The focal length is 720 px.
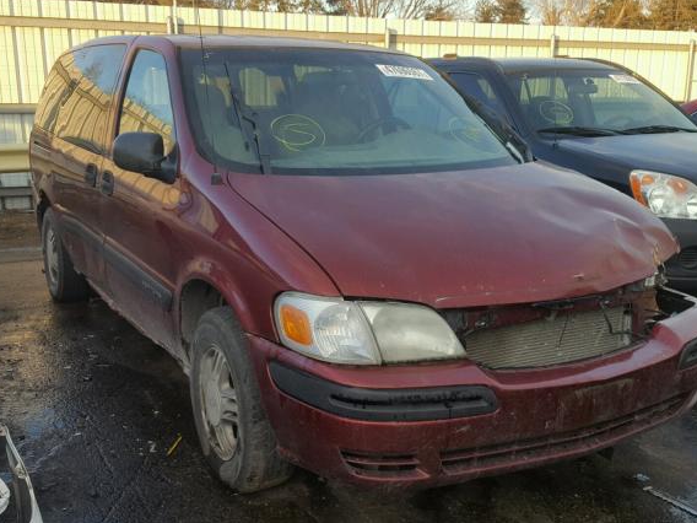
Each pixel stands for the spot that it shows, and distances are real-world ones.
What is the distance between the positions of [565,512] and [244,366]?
1.30 meters

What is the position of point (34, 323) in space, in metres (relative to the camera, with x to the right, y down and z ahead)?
(-2.09, 0.41, 4.80)

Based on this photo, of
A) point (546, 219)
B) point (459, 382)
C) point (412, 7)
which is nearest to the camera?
point (459, 382)

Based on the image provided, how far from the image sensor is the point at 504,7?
184 feet

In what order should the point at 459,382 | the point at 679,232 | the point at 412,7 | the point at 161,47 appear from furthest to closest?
the point at 412,7 > the point at 679,232 > the point at 161,47 > the point at 459,382

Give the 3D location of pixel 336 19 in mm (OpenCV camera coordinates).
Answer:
(-213, -4416, 13119)

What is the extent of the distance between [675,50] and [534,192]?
1545 centimetres

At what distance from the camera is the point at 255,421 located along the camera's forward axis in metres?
2.51

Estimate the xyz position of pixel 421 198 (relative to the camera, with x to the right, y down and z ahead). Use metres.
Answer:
(0.27, -0.24, 2.71)

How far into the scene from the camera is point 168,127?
3.15 meters

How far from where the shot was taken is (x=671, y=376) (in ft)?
8.41

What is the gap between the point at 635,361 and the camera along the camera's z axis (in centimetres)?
248

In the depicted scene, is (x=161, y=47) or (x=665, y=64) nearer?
(x=161, y=47)

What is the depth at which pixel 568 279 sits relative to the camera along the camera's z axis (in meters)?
2.39

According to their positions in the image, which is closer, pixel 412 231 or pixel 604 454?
pixel 412 231

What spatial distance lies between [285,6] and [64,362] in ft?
98.8

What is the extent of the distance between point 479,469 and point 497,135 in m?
1.90

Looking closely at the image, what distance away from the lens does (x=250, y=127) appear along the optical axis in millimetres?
3042

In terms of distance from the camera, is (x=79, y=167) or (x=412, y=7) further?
(x=412, y=7)

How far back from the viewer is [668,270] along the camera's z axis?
4.35 metres

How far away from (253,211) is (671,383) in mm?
1597

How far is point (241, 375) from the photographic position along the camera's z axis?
2.50 m

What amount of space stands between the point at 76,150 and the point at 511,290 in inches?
112
